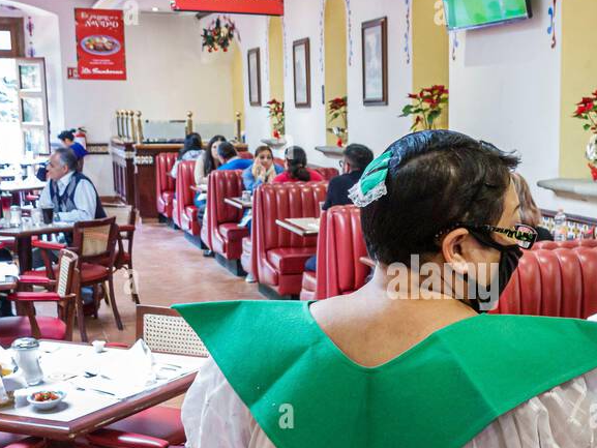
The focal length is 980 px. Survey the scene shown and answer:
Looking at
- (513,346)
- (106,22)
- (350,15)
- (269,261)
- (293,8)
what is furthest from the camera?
(106,22)

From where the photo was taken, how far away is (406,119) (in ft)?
34.1

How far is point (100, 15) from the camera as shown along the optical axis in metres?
17.3

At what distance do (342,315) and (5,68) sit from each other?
2150 centimetres

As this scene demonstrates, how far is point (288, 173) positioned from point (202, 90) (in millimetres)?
10190

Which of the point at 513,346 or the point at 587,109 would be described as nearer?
the point at 513,346

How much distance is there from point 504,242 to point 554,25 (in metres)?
5.73

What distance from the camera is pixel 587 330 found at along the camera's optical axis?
1.39m

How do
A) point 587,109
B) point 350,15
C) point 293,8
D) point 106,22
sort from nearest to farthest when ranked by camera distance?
point 587,109
point 350,15
point 293,8
point 106,22

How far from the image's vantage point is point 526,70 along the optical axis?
725 cm

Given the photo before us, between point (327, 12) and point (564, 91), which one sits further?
point (327, 12)

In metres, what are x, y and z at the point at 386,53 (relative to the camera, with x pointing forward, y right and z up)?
(10.55, 0.94, 1.78)

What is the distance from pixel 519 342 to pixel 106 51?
16946mm

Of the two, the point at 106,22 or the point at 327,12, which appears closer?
the point at 327,12

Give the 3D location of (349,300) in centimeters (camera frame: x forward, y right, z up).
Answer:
(151, 8, -12)

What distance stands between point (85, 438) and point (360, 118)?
835 cm

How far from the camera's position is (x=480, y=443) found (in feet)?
4.42

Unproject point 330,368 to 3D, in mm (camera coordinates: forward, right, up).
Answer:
(1412, 46, -208)

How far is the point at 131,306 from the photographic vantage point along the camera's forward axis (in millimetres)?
9861

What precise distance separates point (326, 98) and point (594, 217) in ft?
22.7

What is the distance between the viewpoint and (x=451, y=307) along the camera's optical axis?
56.9 inches

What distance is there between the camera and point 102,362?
415 cm

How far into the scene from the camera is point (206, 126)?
20.2 metres
